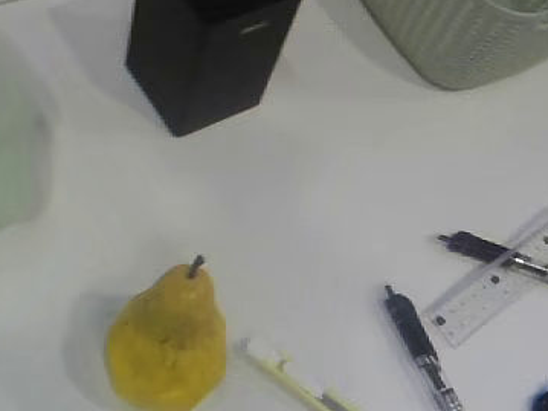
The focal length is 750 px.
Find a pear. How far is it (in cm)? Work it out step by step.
Position in the image: (165, 344)
Endpoints: (147, 289), (187, 409)
Apparent span = sqrt((187 - 147)^2 + (409 - 289)^2) = 126 px
Real span: about 6.8 cm
Depth = focal length * real span / apparent span = 750 * 6.8 / 126 = 40.5 cm
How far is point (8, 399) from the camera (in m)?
0.421
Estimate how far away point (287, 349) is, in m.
0.461
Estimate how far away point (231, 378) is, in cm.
44.7
